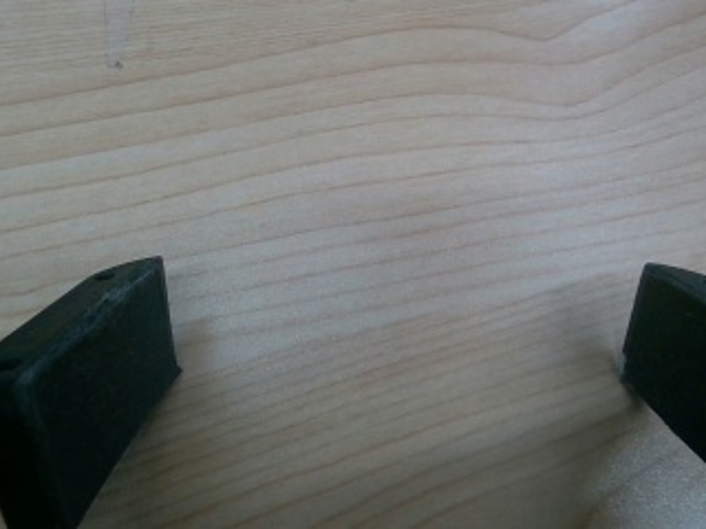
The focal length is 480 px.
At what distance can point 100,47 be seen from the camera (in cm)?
13.4

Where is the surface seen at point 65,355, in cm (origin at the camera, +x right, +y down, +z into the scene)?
(-3.7, 1.2, 6.1)

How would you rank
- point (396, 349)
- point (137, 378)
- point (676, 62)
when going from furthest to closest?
point (676, 62) > point (396, 349) > point (137, 378)

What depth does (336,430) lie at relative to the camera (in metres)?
0.093

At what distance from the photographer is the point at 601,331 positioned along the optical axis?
0.331 ft

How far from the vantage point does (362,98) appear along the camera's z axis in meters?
0.127

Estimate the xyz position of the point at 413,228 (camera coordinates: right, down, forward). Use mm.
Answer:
(14, -8, 111)

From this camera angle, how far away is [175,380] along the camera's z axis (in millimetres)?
96

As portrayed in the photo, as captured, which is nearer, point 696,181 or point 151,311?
point 151,311

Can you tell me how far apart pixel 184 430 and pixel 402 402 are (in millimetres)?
43

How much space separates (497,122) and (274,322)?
0.251 ft

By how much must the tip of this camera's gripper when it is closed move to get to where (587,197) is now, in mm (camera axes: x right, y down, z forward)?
(47, -24, 1)

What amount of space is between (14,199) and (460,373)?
0.363 feet

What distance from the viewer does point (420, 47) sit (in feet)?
0.444

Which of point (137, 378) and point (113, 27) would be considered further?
point (113, 27)

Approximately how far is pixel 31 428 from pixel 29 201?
0.254ft

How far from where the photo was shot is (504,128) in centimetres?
12.3

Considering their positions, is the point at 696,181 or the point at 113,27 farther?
the point at 113,27

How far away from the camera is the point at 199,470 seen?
0.090m

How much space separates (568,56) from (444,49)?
35mm

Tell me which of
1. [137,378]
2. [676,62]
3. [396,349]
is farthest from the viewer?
[676,62]

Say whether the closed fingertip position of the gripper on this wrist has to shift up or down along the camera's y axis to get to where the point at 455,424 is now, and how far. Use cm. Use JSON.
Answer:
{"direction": "down", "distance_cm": 2.4}

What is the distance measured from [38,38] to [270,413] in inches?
4.99

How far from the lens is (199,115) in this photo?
0.408 feet

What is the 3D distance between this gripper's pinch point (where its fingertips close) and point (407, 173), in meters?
0.030

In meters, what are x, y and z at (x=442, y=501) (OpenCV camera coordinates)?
(0.016, 0.044, 0.088)

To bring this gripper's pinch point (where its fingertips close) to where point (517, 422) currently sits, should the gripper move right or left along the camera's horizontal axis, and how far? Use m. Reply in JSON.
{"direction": "right", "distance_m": 0.023}
